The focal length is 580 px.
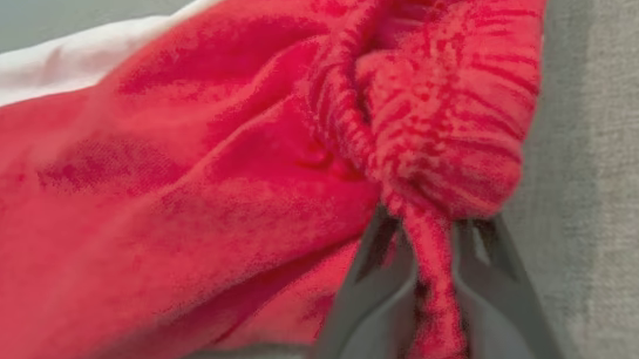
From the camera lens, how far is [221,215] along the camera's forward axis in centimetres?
13.0

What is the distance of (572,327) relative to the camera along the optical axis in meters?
0.101

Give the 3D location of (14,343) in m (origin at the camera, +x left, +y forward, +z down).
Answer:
(0.073, 0.153, 0.039)

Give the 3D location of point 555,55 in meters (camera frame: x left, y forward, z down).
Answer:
(-0.060, 0.140, -0.032)

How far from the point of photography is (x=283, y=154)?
0.129 m

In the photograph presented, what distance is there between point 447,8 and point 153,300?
3.45 inches

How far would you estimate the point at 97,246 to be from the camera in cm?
14.6

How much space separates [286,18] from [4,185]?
0.371ft

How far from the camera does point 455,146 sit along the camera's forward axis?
90mm

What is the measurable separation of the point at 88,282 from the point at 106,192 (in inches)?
1.19

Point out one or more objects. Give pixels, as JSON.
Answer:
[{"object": "elastic waistband", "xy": [429, 196]}]

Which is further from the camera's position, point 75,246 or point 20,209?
point 20,209

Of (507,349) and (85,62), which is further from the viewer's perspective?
(85,62)

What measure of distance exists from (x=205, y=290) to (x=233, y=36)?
0.199 ft

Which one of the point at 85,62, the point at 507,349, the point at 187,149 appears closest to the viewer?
the point at 507,349

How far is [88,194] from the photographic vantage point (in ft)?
0.554

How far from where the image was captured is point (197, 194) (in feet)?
0.434

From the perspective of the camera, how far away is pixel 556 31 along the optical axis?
14.4 cm
